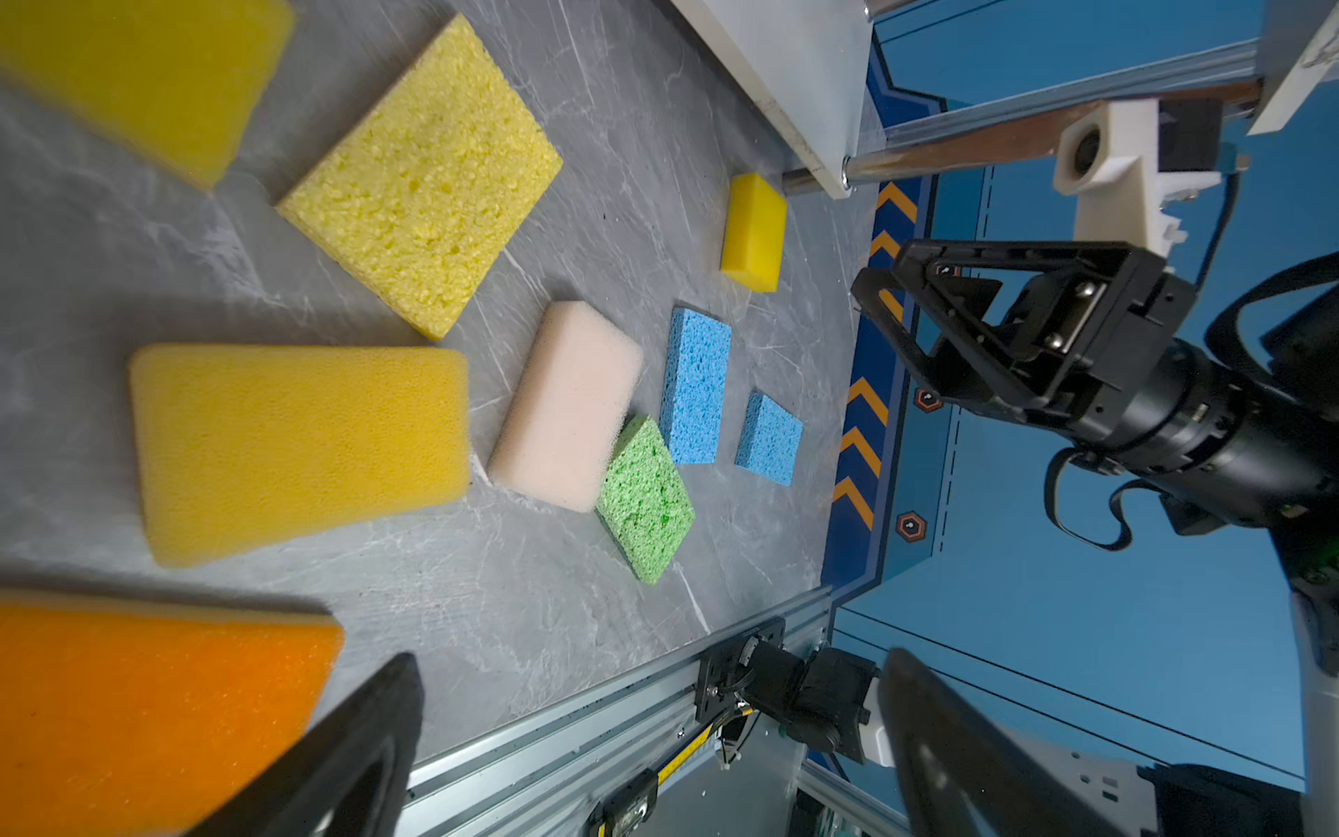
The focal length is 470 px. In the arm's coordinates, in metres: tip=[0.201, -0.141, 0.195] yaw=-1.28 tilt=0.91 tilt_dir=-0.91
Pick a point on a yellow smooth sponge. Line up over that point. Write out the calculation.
Yellow smooth sponge: at (286, 440)
Going straight down, the gripper lands at: (348, 496)
Offset right in the image ≈ -0.019 m
Offset up in the image ≈ 0.025 m
Image right, in the arm's axes = (cos(yaw), sin(yaw)) = (cos(-1.28), sin(-1.28)) = (0.287, -0.958)
Image up, in the arm's axes = (-sin(yaw), cos(yaw)) = (0.958, 0.287)
Move = offset right × image right + offset up × image up = -0.019 × (0.287, -0.958) + 0.025 × (0.958, 0.287) = (0.018, 0.025) m
New position = tip + move = (0.201, -0.141) + (0.018, 0.025) = (0.219, -0.116) m
Distance to move = √(0.018² + 0.025²) = 0.031 m
Lined up before moving (within 0.02 m)? 0.031 ≥ 0.02, so no
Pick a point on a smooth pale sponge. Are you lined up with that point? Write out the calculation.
Smooth pale sponge: at (583, 367)
Going straight down, the gripper lands at: (348, 496)
Offset right in the image ≈ 0.130 m
Offset up in the image ≈ 0.041 m
Image right, in the arm's axes = (cos(yaw), sin(yaw)) = (cos(-1.28), sin(-1.28)) = (0.287, -0.958)
Image up, in the arm's axes = (-sin(yaw), cos(yaw)) = (0.958, 0.287)
Move = offset right × image right + offset up × image up = 0.130 × (0.287, -0.958) + 0.041 × (0.958, 0.287) = (0.077, -0.113) m
New position = tip + move = (0.201, -0.141) + (0.077, -0.113) = (0.278, -0.254) m
Distance to move = √(0.077² + (-0.113)²) = 0.137 m
Lined up (within 0.02 m)? 0.137 ≥ 0.02, so no
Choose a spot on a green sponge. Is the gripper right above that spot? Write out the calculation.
Green sponge: at (644, 507)
Going straight down, the gripper lands at: (348, 496)
Offset right in the image ≈ 0.195 m
Offset up in the image ≈ -0.064 m
Image right, in the arm's axes = (cos(yaw), sin(yaw)) = (cos(-1.28), sin(-1.28)) = (0.287, -0.958)
Image up, in the arm's axes = (-sin(yaw), cos(yaw)) = (0.958, 0.287)
Move = offset right × image right + offset up × image up = 0.195 × (0.287, -0.958) + (-0.064) × (0.958, 0.287) = (-0.005, -0.205) m
New position = tip + move = (0.201, -0.141) + (-0.005, -0.205) = (0.196, -0.346) m
Distance to move = √((-0.005)² + (-0.205)²) = 0.205 m
Lined up (within 0.02 m)? 0.205 ≥ 0.02, so no
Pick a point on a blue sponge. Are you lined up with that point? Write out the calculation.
Blue sponge: at (699, 335)
Going straight down, the gripper lands at: (348, 496)
Offset right in the image ≈ 0.274 m
Offset up in the image ≈ 0.057 m
Image right, in the arm's axes = (cos(yaw), sin(yaw)) = (cos(-1.28), sin(-1.28)) = (0.287, -0.958)
Image up, in the arm's axes = (-sin(yaw), cos(yaw)) = (0.958, 0.287)
Move = offset right × image right + offset up × image up = 0.274 × (0.287, -0.958) + 0.057 × (0.958, 0.287) = (0.133, -0.246) m
New position = tip + move = (0.201, -0.141) + (0.133, -0.246) = (0.334, -0.387) m
Distance to move = √(0.133² + (-0.246)²) = 0.280 m
Lined up (within 0.02 m)? 0.280 ≥ 0.02, so no
